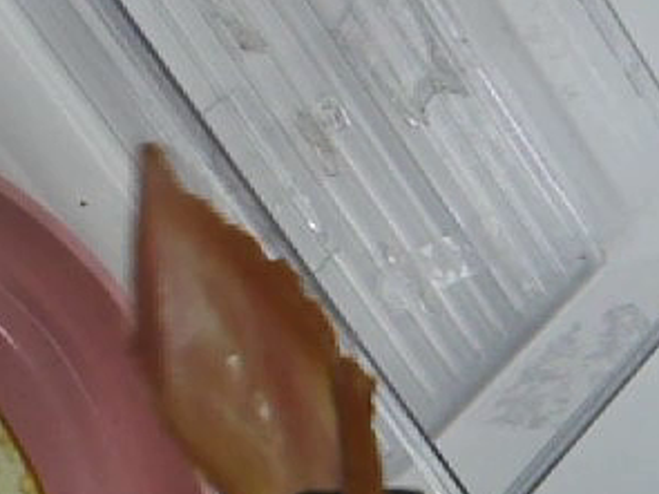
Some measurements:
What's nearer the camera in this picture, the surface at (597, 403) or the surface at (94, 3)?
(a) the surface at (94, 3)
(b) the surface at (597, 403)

a

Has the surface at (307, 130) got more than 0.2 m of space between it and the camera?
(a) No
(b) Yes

b

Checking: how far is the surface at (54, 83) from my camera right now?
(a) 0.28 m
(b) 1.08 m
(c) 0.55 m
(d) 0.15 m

a

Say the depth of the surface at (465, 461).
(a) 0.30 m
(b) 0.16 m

a

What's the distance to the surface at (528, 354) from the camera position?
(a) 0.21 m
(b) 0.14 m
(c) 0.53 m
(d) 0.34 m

d

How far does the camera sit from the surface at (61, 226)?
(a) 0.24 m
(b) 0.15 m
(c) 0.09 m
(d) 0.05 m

a

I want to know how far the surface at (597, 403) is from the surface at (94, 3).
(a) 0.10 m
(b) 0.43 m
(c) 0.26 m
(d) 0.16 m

d

